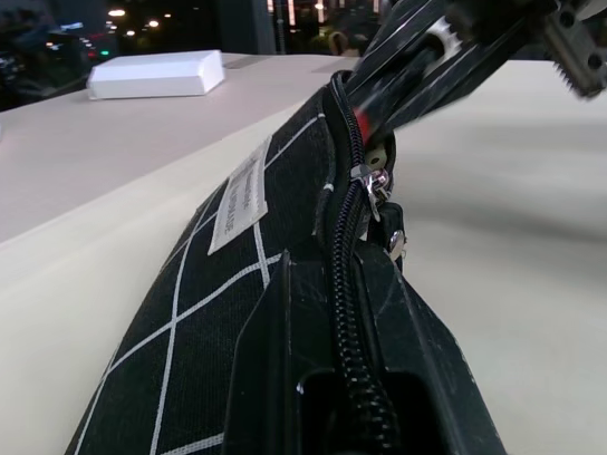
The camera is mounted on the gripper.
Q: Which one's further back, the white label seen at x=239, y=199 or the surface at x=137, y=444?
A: The white label seen at x=239, y=199.
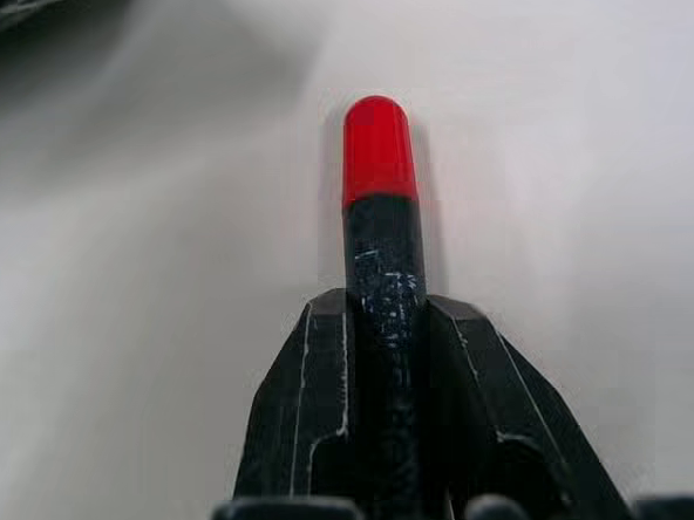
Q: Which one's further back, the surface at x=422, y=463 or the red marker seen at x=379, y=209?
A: The red marker seen at x=379, y=209.
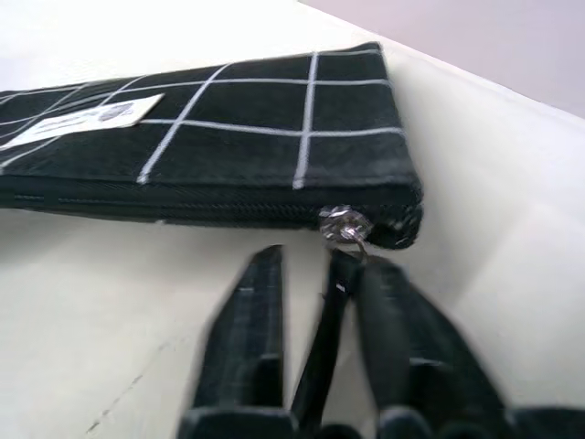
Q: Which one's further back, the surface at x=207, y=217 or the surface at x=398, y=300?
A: The surface at x=207, y=217.
